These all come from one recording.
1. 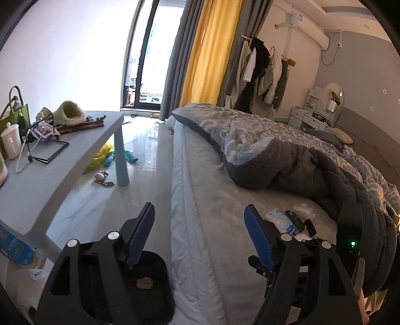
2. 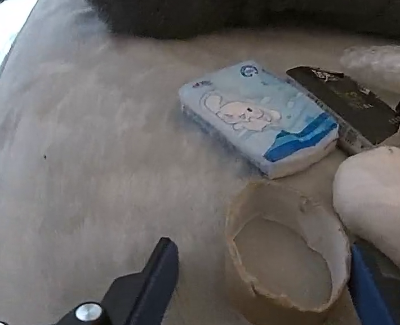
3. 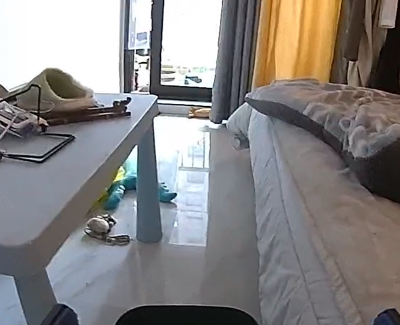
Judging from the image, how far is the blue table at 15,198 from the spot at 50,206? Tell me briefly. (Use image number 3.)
Looks like 6 centimeters.
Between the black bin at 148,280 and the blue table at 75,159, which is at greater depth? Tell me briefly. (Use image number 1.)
The black bin is the farther one.
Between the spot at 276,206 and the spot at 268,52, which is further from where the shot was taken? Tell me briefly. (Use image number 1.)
The spot at 268,52 is further.
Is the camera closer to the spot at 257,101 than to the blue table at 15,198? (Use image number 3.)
no
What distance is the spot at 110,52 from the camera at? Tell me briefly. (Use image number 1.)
About 109 centimeters.
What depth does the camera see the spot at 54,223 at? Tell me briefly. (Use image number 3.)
It's about 43 centimeters away.
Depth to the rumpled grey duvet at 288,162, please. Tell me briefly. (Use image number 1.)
Close to 37 centimeters.
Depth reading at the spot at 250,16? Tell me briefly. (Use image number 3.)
198 centimeters, roughly.
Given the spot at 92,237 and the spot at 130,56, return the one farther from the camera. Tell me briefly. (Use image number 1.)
The farther one is the spot at 130,56.
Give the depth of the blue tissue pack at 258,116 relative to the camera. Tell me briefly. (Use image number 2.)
That's 16 centimeters.
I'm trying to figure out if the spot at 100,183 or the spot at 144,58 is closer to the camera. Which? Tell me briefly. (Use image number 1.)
The nearer one is the spot at 100,183.
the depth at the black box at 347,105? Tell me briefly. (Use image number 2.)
Approximately 18 centimeters.
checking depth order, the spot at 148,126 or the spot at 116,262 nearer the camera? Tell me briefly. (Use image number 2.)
The spot at 116,262 is closest.
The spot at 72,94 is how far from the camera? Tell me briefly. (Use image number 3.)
Close to 81 centimeters.
